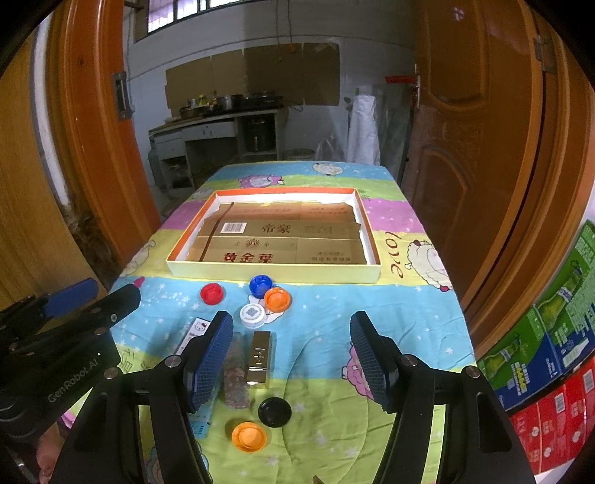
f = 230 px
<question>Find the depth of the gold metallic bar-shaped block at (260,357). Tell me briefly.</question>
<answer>The gold metallic bar-shaped block at (260,357) sits about 8.1 in away.</answer>
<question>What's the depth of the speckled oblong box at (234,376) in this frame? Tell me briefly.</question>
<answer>About 7.5 in.</answer>
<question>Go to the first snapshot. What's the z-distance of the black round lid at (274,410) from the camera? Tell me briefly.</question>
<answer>6.6 in or so.</answer>
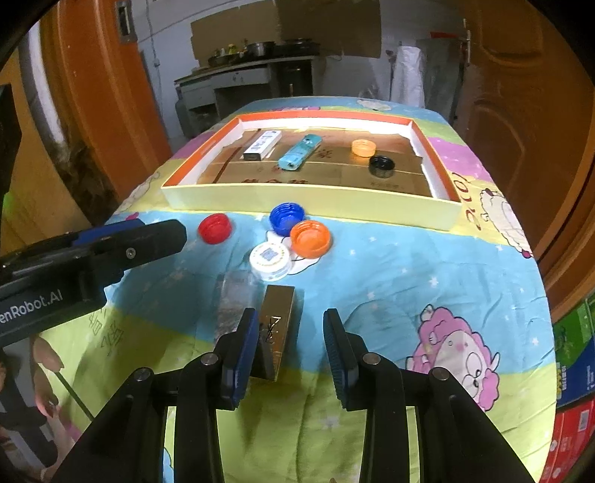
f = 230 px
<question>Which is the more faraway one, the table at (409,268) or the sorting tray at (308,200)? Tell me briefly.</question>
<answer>It's the sorting tray.</answer>
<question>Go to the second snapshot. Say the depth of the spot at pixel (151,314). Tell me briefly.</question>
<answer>It's about 6.0 in away.</answer>
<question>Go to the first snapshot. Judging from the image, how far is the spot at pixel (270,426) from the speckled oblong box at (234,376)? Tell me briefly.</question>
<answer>Straight line: 2.3 in.</answer>
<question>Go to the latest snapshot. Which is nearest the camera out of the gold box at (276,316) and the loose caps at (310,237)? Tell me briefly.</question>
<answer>It's the gold box.</answer>
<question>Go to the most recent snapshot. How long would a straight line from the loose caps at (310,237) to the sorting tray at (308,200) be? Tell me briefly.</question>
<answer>Best guess: 1.4 in.</answer>
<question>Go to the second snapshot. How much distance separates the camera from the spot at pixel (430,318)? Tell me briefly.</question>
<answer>5.2 in.</answer>
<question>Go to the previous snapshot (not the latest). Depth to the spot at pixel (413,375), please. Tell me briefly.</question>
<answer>Depth: 2.5 in.</answer>
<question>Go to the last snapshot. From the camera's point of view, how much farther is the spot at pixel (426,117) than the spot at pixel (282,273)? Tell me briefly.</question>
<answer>By about 10.4 in.</answer>
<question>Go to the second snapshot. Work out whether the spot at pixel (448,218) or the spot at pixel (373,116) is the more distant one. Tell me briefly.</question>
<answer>My answer is the spot at pixel (373,116).</answer>
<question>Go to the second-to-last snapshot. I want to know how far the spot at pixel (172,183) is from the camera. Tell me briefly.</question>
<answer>Looks like 80.3 in.</answer>
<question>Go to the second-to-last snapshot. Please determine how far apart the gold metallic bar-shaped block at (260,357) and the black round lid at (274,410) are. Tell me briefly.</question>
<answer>~2.2 in</answer>
